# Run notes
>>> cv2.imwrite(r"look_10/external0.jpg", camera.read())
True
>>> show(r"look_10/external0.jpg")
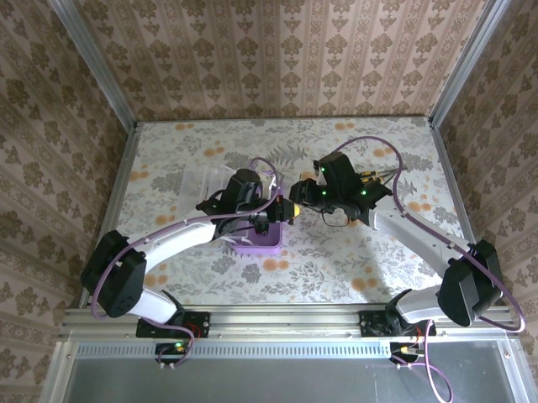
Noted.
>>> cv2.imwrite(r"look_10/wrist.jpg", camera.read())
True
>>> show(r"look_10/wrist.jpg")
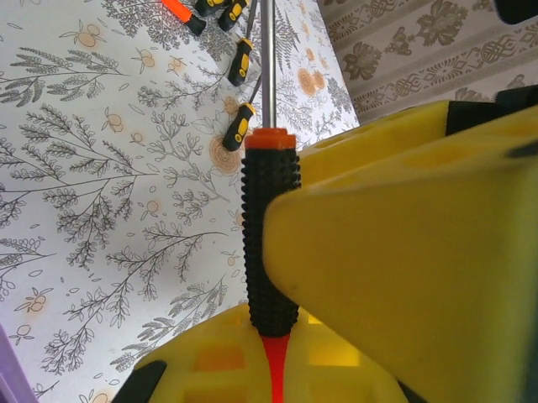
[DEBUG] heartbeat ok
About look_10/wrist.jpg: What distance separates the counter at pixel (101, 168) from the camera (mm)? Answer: 226 mm from the camera.
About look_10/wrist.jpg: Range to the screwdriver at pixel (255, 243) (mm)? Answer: 70 mm from the camera.
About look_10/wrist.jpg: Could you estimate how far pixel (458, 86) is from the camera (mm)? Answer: Roughly 526 mm from the viewpoint.
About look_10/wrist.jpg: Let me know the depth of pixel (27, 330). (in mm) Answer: I'd say 179 mm.
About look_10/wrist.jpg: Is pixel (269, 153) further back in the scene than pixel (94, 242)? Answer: no
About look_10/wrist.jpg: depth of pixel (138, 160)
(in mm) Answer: Depth: 250 mm.
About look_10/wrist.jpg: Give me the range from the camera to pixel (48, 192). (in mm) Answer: 199 mm, roughly.
